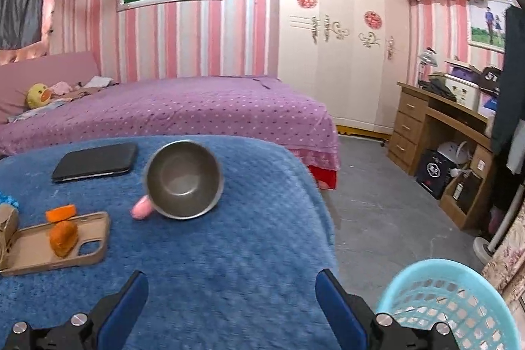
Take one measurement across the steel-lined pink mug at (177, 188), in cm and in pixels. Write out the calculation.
Actual size ≈ 7.9 cm
Opposite edges: (177, 219), (178, 140)
Apparent size = √((178 − 177)² + (219 − 140)²) = 79 px
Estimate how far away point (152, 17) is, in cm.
202.8
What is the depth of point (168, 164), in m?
0.253
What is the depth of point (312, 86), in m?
2.011
